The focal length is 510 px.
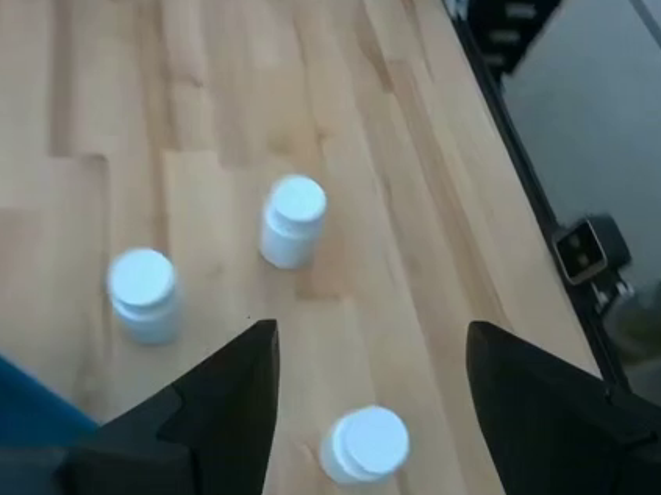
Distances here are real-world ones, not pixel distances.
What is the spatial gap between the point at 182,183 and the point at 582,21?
2147mm

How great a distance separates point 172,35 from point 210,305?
271 mm

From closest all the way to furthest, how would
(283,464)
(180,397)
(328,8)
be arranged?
(180,397) → (283,464) → (328,8)

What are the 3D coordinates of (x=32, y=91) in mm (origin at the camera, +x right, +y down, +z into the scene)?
(-245, -128, 413)

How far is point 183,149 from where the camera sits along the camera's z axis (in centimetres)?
41.8

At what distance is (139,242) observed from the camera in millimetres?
372

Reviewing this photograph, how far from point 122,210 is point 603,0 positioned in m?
2.395

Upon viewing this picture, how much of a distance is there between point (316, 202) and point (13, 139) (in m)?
0.248

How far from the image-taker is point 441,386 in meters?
0.369

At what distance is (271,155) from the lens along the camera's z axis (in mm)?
432

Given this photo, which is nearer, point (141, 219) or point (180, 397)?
point (180, 397)

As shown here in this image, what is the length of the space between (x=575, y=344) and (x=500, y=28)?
1.672 feet

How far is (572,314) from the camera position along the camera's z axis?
16.53 inches

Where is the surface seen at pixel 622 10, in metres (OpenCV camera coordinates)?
(1.226, -0.997, 2.120)

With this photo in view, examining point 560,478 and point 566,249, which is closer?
point 560,478

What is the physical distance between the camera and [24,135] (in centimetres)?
39.3

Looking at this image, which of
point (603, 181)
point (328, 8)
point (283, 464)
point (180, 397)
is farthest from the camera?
point (603, 181)

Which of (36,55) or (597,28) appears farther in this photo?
(597,28)

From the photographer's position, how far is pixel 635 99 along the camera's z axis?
1.866 metres

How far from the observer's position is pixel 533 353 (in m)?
0.087

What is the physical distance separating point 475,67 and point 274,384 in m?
0.520

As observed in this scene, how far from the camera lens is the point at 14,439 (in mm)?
298

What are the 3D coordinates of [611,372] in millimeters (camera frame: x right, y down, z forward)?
(225, 100, 402)
